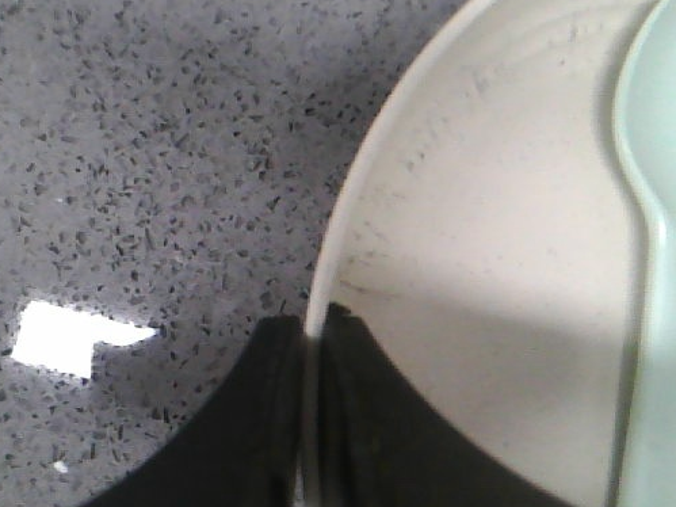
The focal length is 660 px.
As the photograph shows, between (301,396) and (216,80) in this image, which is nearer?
(301,396)

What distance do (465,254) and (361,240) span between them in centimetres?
3.2

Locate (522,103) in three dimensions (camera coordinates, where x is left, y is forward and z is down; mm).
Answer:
(-47, 169, -38)

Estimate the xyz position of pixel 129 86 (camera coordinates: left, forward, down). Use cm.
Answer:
(5.6, 17.4, -4.5)

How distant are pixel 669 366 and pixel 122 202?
0.505ft

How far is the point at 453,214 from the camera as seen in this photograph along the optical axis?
16.5 cm

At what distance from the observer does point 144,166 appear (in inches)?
6.90

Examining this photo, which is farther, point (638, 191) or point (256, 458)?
point (638, 191)

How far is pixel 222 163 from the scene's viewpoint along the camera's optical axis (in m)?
0.178

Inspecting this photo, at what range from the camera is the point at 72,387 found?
0.174 metres

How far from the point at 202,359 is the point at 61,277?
0.043m

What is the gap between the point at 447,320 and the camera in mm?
167

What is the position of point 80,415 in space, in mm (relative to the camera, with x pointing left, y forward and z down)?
(67, 174, 42)

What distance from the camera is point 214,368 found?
7.02 inches

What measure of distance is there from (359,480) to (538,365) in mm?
116

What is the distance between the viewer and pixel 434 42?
14.9 centimetres

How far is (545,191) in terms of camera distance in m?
0.176

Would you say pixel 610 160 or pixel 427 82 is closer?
pixel 427 82

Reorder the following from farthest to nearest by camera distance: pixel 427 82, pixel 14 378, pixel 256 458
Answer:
pixel 14 378 > pixel 427 82 > pixel 256 458

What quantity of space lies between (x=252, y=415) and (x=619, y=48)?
142mm

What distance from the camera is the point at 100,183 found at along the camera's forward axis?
0.174 meters

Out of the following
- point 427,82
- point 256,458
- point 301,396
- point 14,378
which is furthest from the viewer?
point 14,378

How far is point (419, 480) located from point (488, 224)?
0.352 feet
